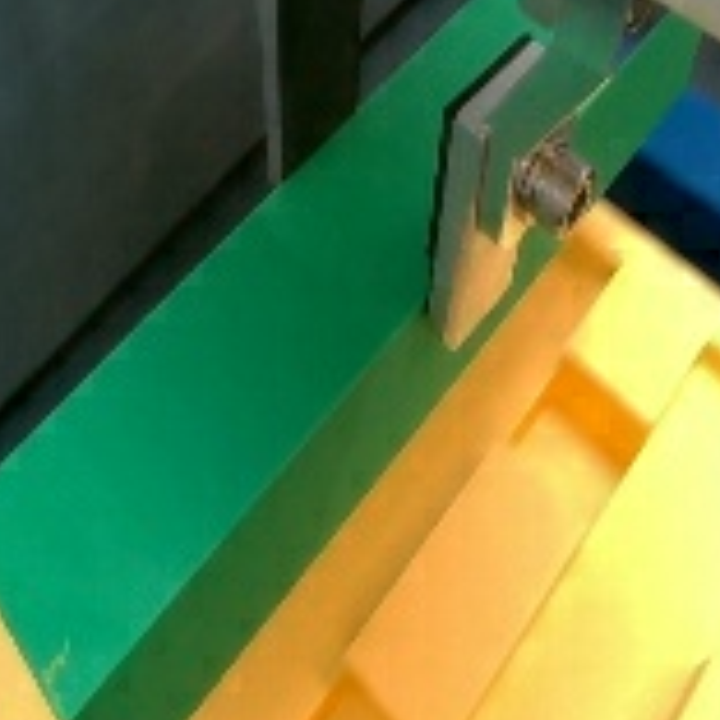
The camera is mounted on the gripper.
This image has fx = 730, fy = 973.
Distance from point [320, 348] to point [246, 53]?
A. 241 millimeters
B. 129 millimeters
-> A
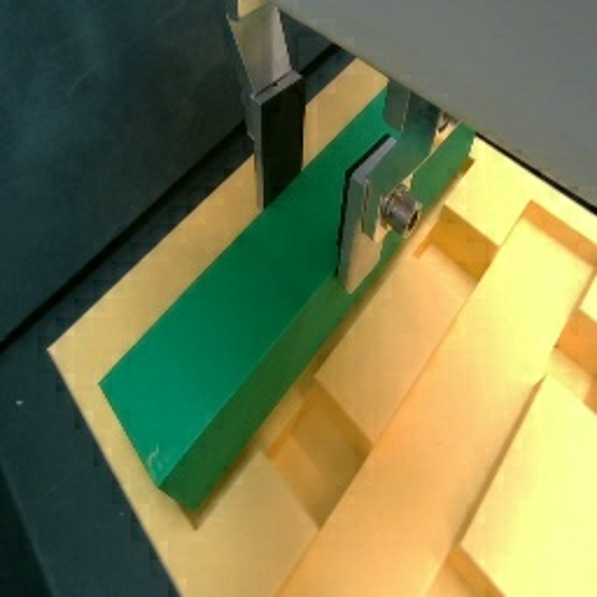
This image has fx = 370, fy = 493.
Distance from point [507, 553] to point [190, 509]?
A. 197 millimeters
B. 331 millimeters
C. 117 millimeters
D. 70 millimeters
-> C
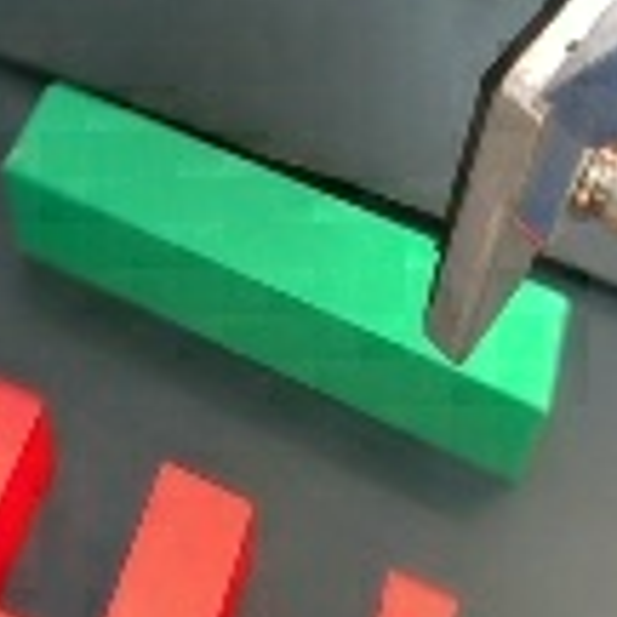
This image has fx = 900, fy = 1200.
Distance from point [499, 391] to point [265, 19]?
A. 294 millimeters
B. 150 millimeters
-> B
